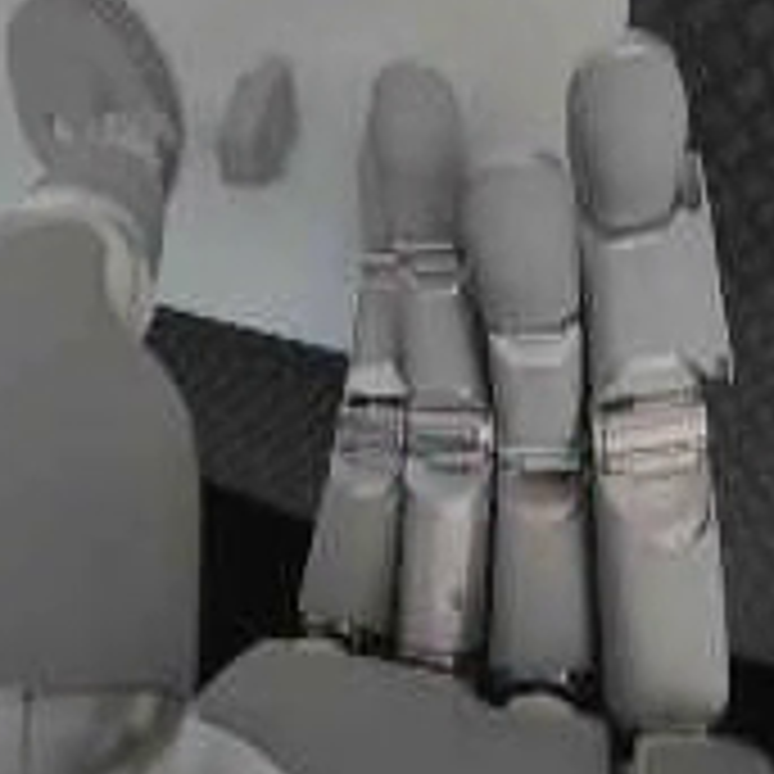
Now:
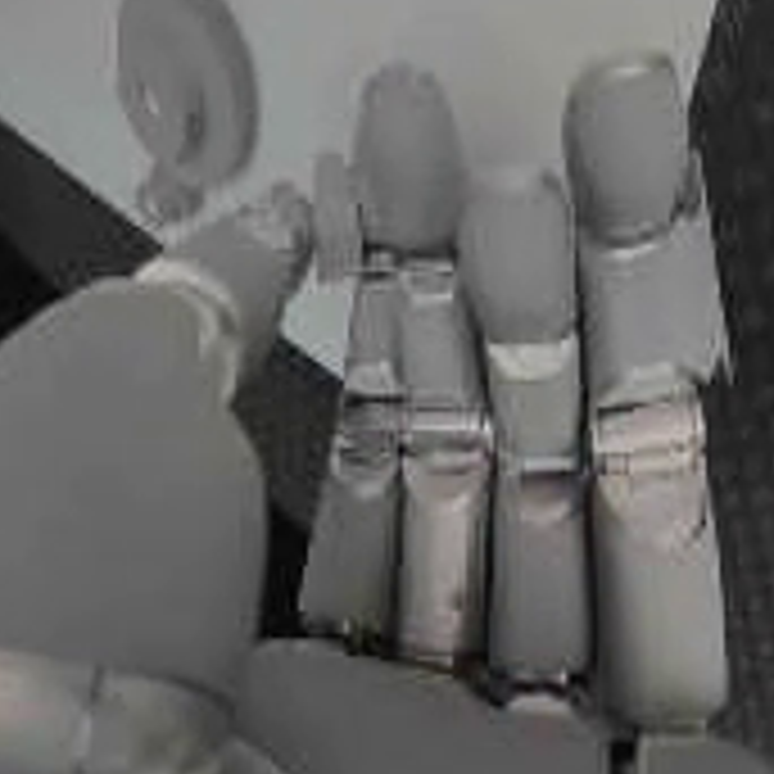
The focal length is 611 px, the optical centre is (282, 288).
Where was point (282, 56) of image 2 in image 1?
[188, 22]
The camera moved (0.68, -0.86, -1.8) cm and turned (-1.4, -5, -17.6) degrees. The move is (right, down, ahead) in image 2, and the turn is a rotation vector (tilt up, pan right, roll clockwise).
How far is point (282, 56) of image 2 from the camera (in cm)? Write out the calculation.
Match in image 1: (188, 22)
Lens distortion: too large to triangulate
Estimated depth ≈ 16.7 cm
